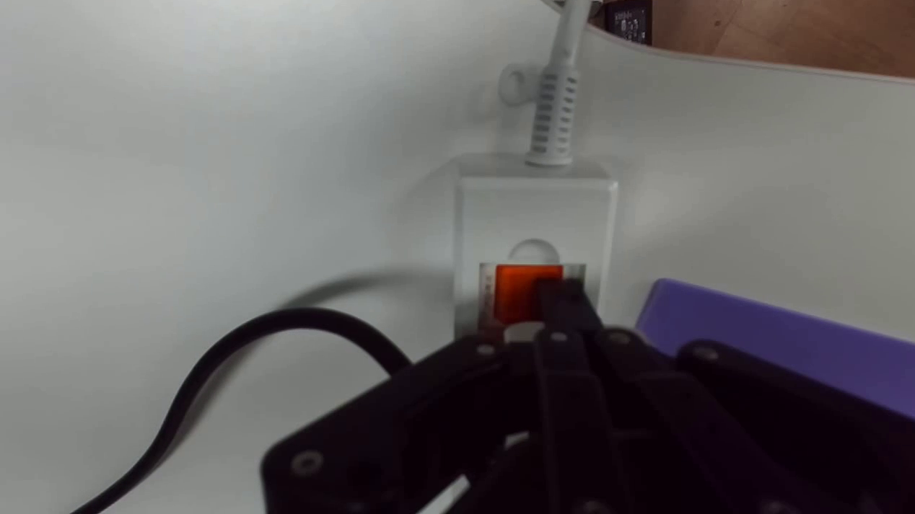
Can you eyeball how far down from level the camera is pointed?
Roughly 67°
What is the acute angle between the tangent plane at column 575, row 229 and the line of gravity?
Roughly 88°
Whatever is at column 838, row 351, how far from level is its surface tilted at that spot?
Roughly 1°
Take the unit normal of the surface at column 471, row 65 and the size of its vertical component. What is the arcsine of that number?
Roughly 90°
